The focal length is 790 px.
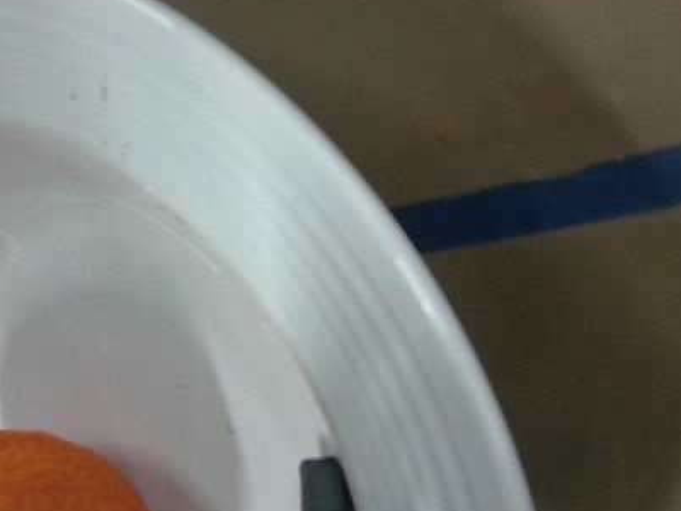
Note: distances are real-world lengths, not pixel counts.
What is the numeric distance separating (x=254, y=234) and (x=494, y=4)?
55 mm

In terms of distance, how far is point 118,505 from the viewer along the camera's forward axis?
180mm

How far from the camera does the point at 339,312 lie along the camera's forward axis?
11.8 cm

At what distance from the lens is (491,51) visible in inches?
5.22

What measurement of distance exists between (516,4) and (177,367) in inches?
4.04

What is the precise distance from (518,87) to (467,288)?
0.038m

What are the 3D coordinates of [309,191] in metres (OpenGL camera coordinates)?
(-0.005, 0.009, -0.114)

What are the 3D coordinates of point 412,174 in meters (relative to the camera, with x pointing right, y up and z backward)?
(0.013, 0.015, -0.145)

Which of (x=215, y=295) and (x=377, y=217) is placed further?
(x=215, y=295)

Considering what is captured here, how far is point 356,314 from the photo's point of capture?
117mm

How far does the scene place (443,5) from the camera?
0.436 feet

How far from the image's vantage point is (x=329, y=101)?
146mm

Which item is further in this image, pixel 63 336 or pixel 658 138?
pixel 63 336

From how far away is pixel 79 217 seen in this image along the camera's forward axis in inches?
6.66

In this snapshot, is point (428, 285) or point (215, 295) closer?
point (428, 285)

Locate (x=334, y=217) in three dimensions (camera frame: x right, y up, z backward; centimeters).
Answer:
(-0.1, 0.6, -11.4)

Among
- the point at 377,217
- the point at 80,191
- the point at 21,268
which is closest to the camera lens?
the point at 377,217

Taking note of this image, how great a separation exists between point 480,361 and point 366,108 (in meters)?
0.053

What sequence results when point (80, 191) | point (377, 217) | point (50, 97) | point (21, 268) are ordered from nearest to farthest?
point (377, 217)
point (50, 97)
point (80, 191)
point (21, 268)

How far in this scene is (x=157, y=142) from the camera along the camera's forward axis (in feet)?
0.409

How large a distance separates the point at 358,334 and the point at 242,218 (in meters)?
0.025

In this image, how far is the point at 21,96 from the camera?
0.448 feet

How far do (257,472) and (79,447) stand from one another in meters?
0.044
